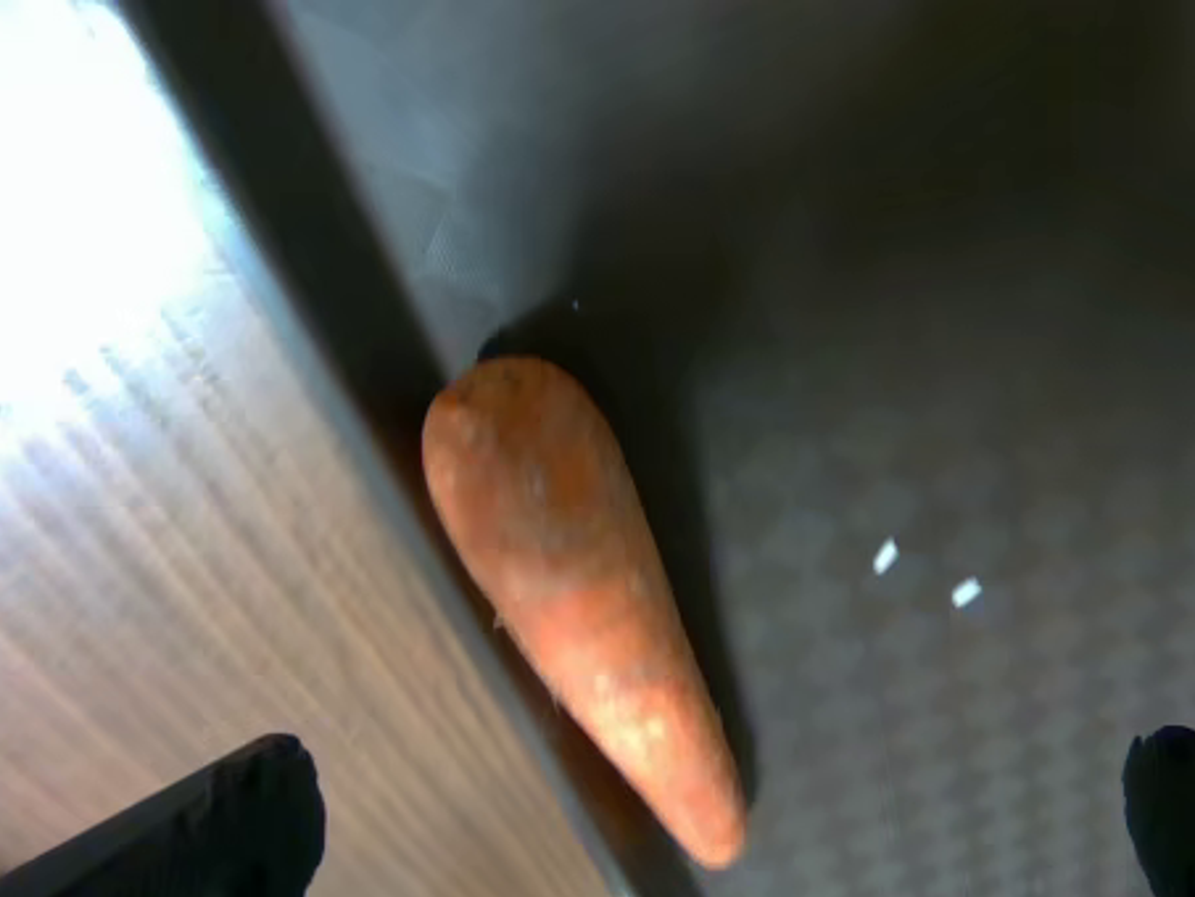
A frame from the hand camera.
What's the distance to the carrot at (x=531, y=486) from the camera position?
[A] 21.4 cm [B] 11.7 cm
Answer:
B
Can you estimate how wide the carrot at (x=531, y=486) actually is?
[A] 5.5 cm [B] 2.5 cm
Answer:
B
